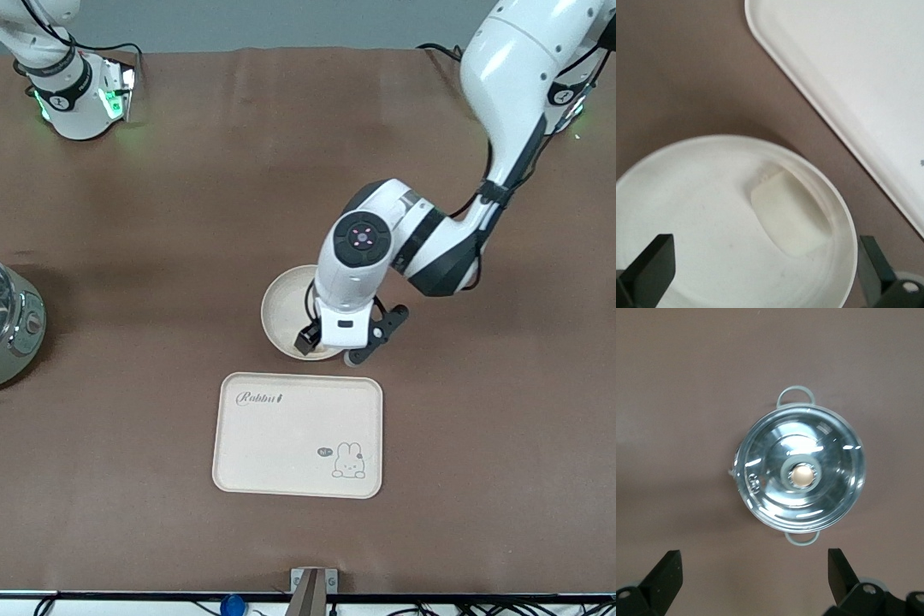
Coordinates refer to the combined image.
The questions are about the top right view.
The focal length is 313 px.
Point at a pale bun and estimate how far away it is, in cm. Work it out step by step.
Position in the image: (791, 217)
Endpoints: (765, 180), (814, 249)
Size in pixels = sqrt((814 - 765)**2 + (249 - 180)**2) = 85 px
True size ~ 6.2 cm
Distance = focal length * true size / size in pixels = 313 * 6.2 / 85 = 22.8 cm
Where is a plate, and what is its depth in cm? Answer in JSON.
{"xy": [679, 221], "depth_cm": 24.7}
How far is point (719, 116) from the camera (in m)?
0.234
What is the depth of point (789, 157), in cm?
22.3
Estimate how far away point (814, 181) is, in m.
0.232
